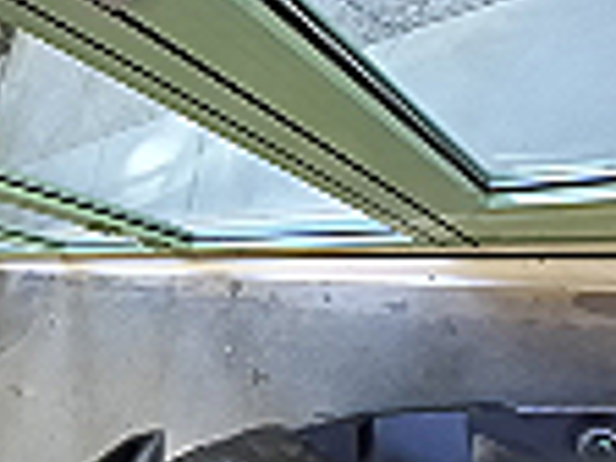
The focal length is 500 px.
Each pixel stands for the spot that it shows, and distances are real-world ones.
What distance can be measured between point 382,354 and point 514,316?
0.994ft

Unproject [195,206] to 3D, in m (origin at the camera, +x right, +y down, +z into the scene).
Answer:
(-0.311, -0.068, 1.337)

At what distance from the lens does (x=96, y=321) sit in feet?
6.627

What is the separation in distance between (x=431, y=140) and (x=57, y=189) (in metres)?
0.929

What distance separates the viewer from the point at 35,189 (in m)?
1.181

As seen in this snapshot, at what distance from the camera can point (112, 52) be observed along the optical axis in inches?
19.00

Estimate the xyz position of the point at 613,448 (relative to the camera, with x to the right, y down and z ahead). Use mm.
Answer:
(377, 272, 672)

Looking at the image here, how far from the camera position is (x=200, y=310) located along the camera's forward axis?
5.320 feet

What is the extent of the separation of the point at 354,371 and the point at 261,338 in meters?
0.325

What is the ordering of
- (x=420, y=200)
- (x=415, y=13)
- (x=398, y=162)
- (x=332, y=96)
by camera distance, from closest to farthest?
(x=332, y=96)
(x=398, y=162)
(x=420, y=200)
(x=415, y=13)

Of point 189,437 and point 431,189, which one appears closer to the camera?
point 431,189

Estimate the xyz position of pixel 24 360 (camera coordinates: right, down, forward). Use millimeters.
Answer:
(-1404, 645, 2335)

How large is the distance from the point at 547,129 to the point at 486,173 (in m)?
0.364

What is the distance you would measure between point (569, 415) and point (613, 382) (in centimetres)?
27.0

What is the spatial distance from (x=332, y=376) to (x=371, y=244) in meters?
0.342

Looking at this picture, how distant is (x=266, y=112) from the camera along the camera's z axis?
59.1 centimetres

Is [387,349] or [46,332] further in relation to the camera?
[46,332]

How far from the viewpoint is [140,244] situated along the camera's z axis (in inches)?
69.34

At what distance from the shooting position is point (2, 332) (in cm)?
259.9

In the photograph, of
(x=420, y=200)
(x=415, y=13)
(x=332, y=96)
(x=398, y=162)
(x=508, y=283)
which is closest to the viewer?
(x=332, y=96)

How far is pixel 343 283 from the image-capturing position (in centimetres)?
130.9

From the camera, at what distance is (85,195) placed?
3.974ft

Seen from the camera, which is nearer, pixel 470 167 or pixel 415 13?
pixel 470 167
